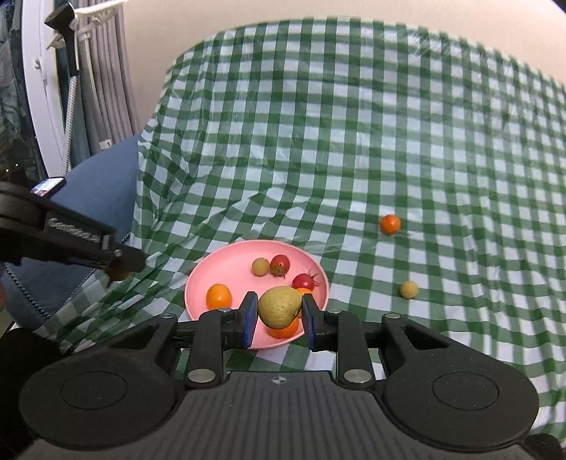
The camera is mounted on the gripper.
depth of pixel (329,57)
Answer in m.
0.527
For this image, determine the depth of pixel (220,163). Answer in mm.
596
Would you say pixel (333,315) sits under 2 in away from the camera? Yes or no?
no
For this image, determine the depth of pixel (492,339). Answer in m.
0.259
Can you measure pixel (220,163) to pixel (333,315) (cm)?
56.2
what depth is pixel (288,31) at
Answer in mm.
524
